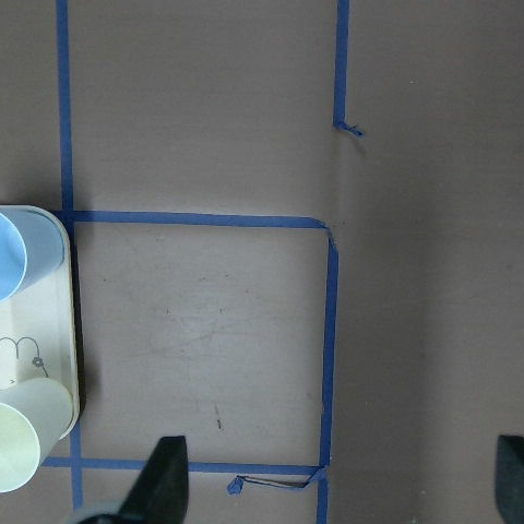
0.1 m forward along the gripper axis — would that still leave it short of the cup @ (7, 431)? True or false?
Answer: True.
So is the cup @ (7, 431) left of the fingers, or right of them?
Answer: Left.
